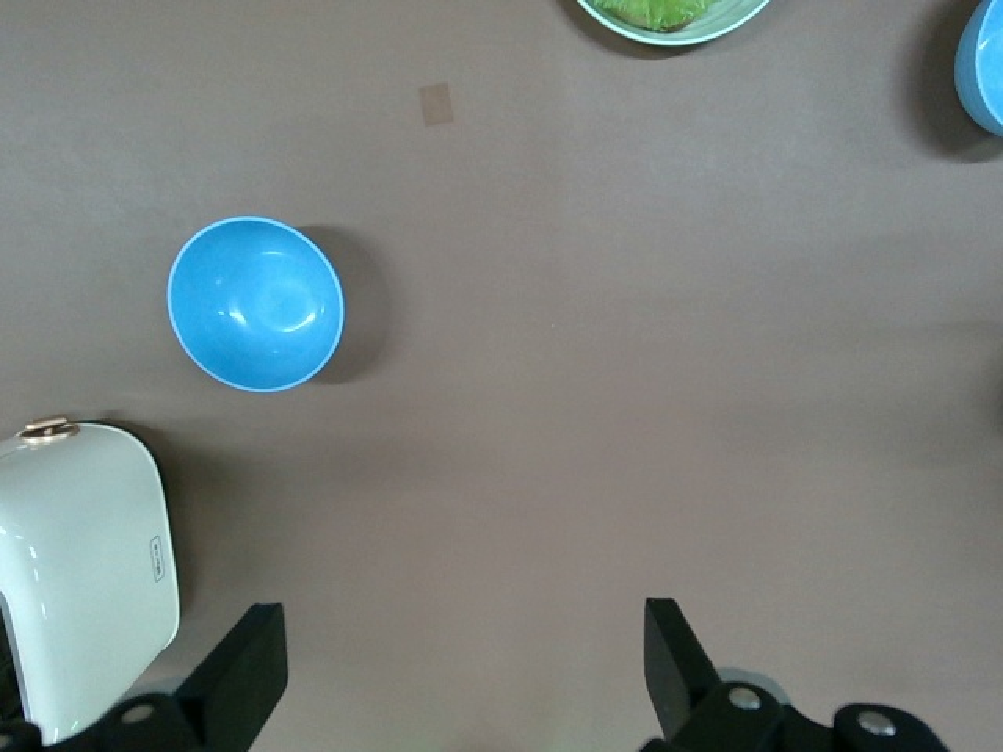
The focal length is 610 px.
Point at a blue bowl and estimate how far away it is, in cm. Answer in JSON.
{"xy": [256, 301], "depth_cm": 50.8}
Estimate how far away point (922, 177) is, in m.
0.498
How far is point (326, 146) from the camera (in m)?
0.489
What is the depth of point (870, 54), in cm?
47.6
